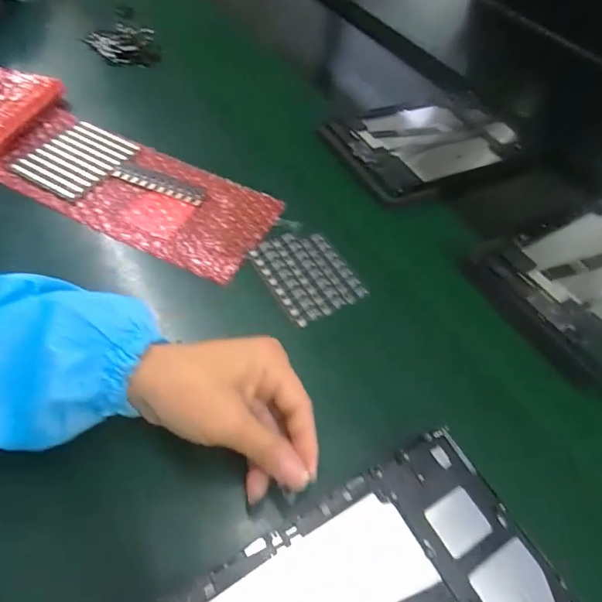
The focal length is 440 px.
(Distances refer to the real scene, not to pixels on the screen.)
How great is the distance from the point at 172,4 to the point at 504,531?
1059 millimetres

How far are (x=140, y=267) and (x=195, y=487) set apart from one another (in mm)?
209

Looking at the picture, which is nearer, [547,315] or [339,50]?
[547,315]

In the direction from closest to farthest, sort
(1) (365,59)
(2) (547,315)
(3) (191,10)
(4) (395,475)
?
(4) (395,475) < (2) (547,315) < (1) (365,59) < (3) (191,10)

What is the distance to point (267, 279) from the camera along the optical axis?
384mm

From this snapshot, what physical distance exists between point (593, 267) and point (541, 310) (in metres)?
0.094

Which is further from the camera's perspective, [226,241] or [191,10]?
[191,10]

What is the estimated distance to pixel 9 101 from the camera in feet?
1.518

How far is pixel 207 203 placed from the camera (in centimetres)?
42.2

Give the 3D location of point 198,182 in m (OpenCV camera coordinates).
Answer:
(-0.104, -0.119, 0.445)

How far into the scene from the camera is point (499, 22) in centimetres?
79.5

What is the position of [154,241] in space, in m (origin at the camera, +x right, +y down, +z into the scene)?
(-0.132, -0.054, 0.397)

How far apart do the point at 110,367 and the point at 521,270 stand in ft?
1.131

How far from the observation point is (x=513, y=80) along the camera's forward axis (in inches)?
33.22

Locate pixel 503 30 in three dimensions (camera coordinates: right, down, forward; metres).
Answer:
(0.365, -0.487, 0.793)

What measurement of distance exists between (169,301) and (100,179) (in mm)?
145

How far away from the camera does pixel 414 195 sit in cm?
46.6

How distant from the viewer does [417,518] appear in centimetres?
25.9

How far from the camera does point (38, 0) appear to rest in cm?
67.9

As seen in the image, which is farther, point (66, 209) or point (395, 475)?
point (66, 209)

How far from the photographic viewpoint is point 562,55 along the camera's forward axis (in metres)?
0.783

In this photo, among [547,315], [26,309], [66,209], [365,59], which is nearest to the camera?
[26,309]

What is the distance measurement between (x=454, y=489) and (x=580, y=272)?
0.252m
